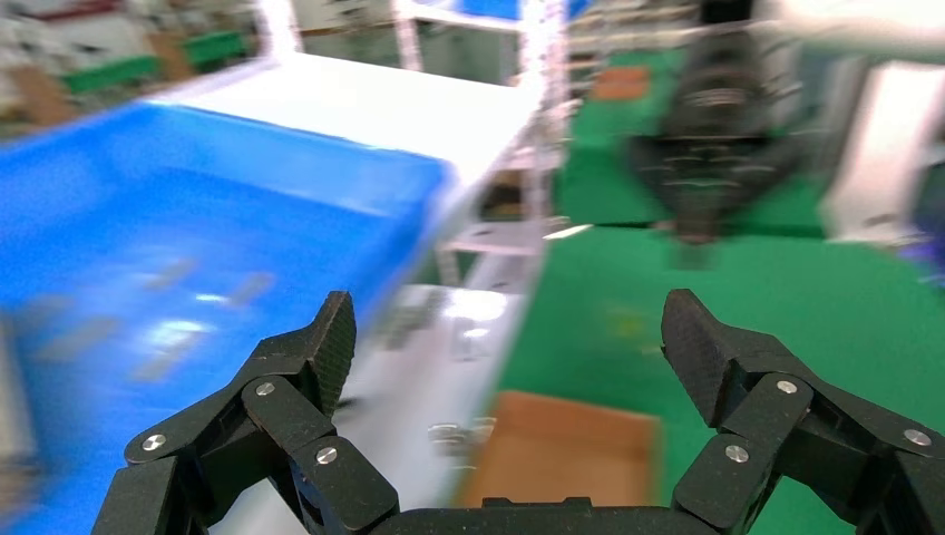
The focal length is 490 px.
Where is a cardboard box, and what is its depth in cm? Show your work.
Pixel: (568, 453)
Edges: (481, 449), (660, 449)
Span in the image = 660 - 481 = 179 px
Physical span ≈ 19.8 cm
Distance from the camera = focal length * physical span / span in the image = 490 * 19.8 / 179 = 54.2 cm
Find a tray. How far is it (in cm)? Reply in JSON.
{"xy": [167, 224], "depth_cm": 44.9}
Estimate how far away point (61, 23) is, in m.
2.855
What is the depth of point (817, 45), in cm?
47.6
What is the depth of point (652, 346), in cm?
68.6
